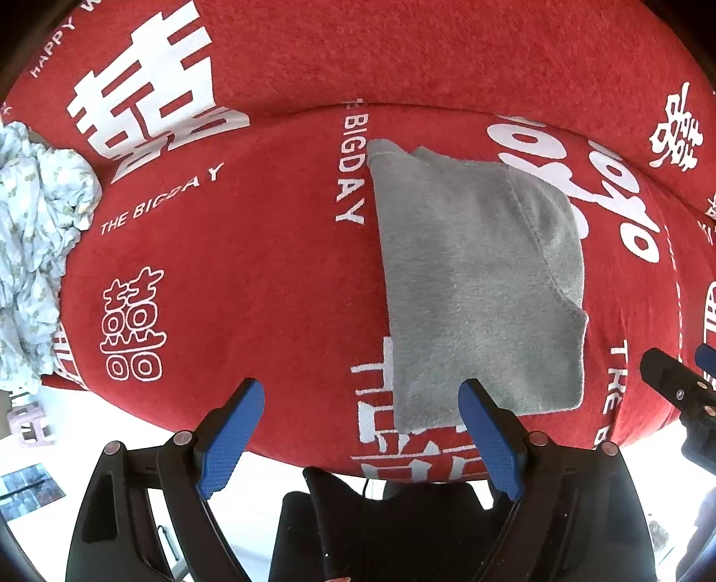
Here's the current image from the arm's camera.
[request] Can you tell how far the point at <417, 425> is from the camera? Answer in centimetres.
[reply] Maybe 24.3 cm.
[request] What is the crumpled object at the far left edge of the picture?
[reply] It is a pale cloth with a small floral pattern.
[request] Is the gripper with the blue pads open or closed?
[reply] The gripper is open.
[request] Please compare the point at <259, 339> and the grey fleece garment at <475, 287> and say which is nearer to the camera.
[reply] The grey fleece garment at <475, 287> is closer to the camera.
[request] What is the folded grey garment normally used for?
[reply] Being worn as clothing
